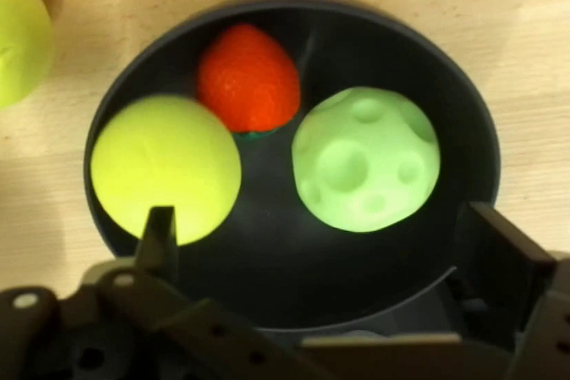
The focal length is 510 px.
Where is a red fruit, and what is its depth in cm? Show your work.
Pixel: (247, 76)
Endpoints: (211, 45), (288, 120)
Size in the image = √((288 − 211)² + (120 − 45)²) = 107 px
Actual size ≈ 4.5 cm
Depth = focal length × actual size / size in the image = 510 × 4.5 / 107 = 21.4 cm
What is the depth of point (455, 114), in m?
0.200
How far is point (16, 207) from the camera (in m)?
0.312
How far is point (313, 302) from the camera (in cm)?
27.4
